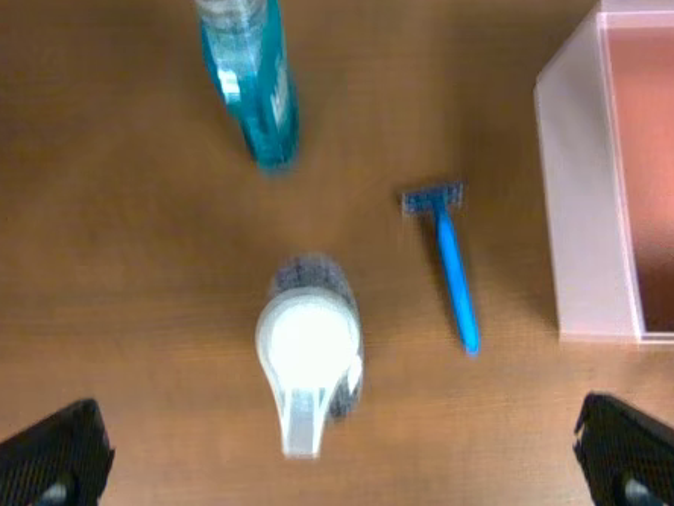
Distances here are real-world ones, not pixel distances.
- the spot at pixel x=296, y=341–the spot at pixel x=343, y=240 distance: 18 cm
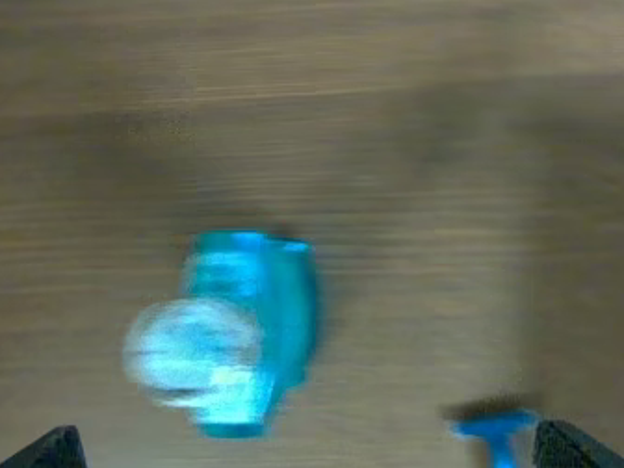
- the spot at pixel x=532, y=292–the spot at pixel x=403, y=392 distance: 9 cm
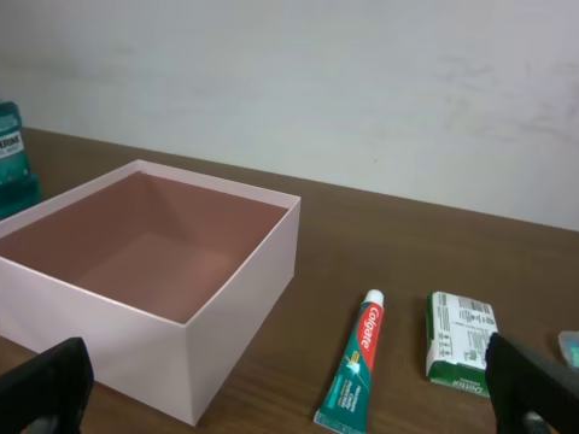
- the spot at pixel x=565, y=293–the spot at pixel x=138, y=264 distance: 46 cm
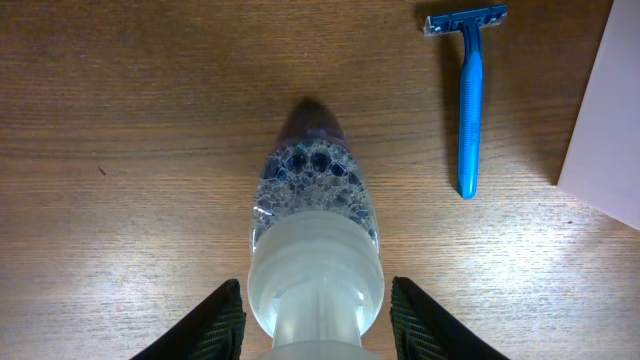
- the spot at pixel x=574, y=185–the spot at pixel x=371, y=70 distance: 15 cm
